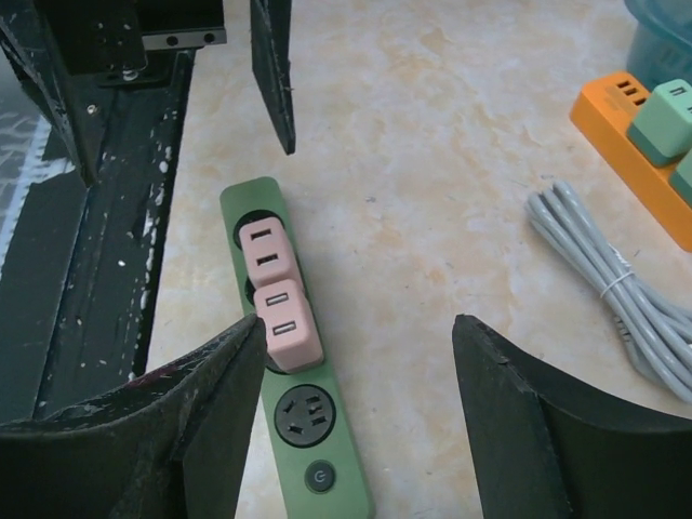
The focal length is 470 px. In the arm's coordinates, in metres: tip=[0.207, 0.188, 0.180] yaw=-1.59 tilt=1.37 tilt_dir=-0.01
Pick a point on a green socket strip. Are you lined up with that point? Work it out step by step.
Green socket strip: at (321, 473)
Going straight down, the gripper lands at: (370, 423)
Error right in the image ≈ -0.026 m
Error up in the image ≈ -0.033 m
Image right, in the arm's axes = (cos(yaw), sin(yaw)) = (cos(-1.59), sin(-1.59)) = (-0.019, -1.000)
Image up, in the arm's axes = (-sin(yaw), cos(yaw)) = (1.000, -0.019)
Move = error right · image right + error up · image up = -0.026 · (-0.019, -1.000) + (-0.033) · (1.000, -0.019) = (-0.033, 0.027) m
New position = tip + move = (0.207, 0.188) + (-0.033, 0.027) = (0.174, 0.215) m
Distance to move = √((-0.033)² + 0.027²) = 0.043 m
Lined up (within 0.02 m)? 0.043 ≥ 0.02, so no
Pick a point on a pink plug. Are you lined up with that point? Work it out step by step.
Pink plug: at (280, 302)
Going straight down, the gripper lands at: (370, 423)
Error right in the image ≈ -0.048 m
Error up in the image ≈ 0.051 m
Image right, in the arm's axes = (cos(yaw), sin(yaw)) = (cos(-1.59), sin(-1.59)) = (-0.019, -1.000)
Image up, in the arm's axes = (-sin(yaw), cos(yaw)) = (1.000, -0.019)
Move = error right · image right + error up · image up = -0.048 · (-0.019, -1.000) + 0.051 · (1.000, -0.019) = (0.052, 0.047) m
New position = tip + move = (0.207, 0.188) + (0.052, 0.047) = (0.259, 0.235) m
Distance to move = √(0.052² + 0.047²) = 0.070 m
Lined up (within 0.02 m)? 0.070 ≥ 0.02, so no
